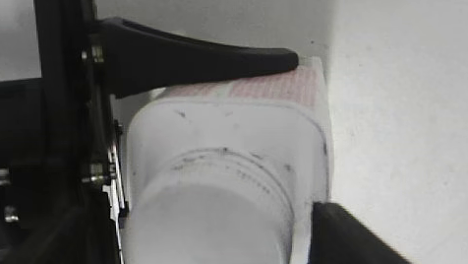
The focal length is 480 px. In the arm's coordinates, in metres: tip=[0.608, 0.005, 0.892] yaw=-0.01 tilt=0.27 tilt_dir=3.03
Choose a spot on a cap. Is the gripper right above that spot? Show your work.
Cap: at (206, 256)
Spot straight below the gripper: (199, 239)
Gap right in the picture ≈ 0.005 m
Gap up in the picture ≈ 0.004 m
Picture right, in the arm's axes = (cos(yaw), sin(yaw)) = (cos(-0.01), sin(-0.01)) = (1.000, -0.010)
Picture up, in the arm's axes = (-sin(yaw), cos(yaw)) = (0.010, 1.000)
Move = gap right × picture right + gap up × picture up = 0.005 × (1.000, -0.010) + 0.004 × (0.010, 1.000) = (0.005, 0.004) m
Goal = tip + move = (0.608, 0.005) + (0.005, 0.004) = (0.613, 0.009) m
Distance to move = √(0.005² + 0.004²) = 0.006 m
Lined up (within 0.02 m)? 0.006 < 0.02, so yes
